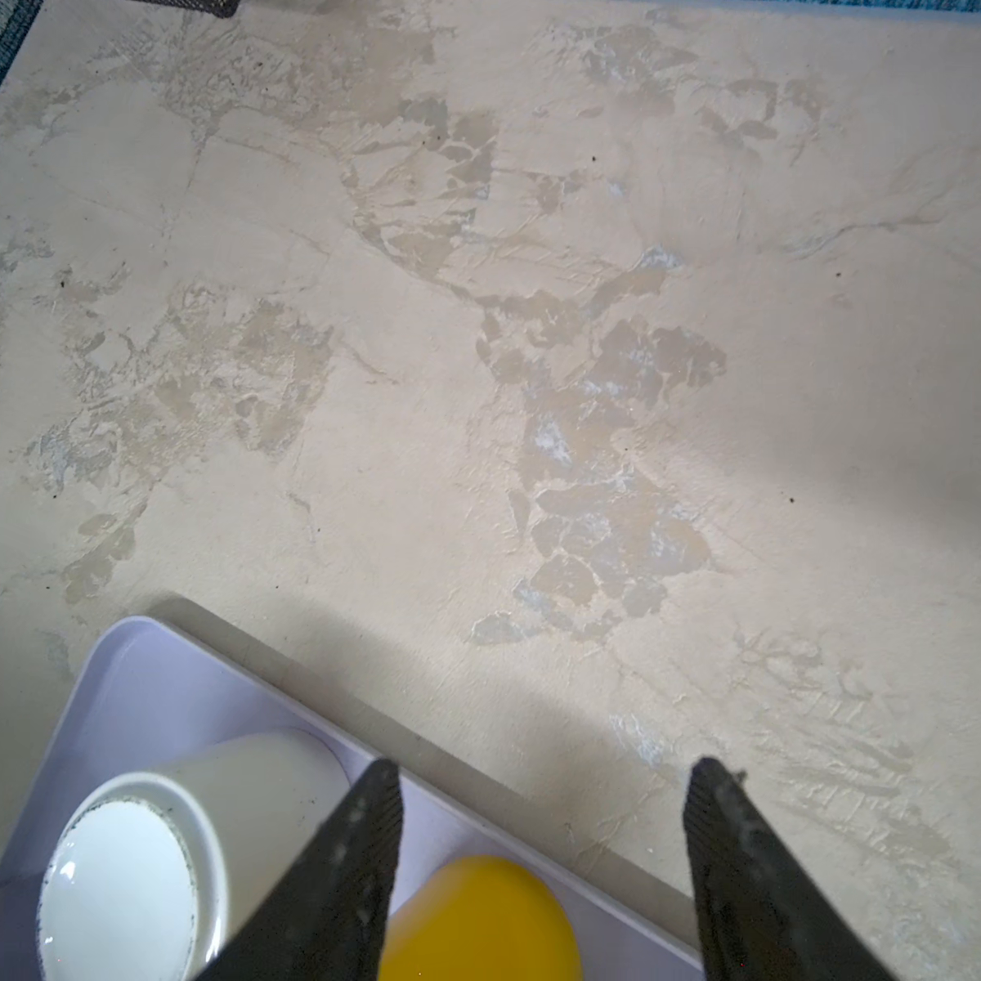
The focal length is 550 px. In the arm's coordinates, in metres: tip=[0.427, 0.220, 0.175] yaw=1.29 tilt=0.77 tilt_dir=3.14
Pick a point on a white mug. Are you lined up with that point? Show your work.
White mug: pixel (180, 843)
Where the gripper would land, going straight down: (632, 706)
Error right in the picture ~ -0.147 m
Error up in the picture ~ -0.036 m
Picture right, in the arm's axes = (cos(yaw), sin(yaw)) = (cos(1.29), sin(1.29)) = (0.277, 0.961)
Picture up, in the arm's axes = (-sin(yaw), cos(yaw)) = (-0.961, 0.277)
Move = error right * picture right + error up * picture up = -0.147 * (0.277, 0.961) + (-0.036) * (-0.961, 0.277) = (-0.006, -0.151) m
Goal = tip + move = (0.427, 0.220) + (-0.006, -0.151) = (0.421, 0.069) m
Length of the move = sqrt((-0.006)**2 + (-0.151)**2) = 0.151 m
Lined up (within 0.02 m)? 0.151 >= 0.02, so no
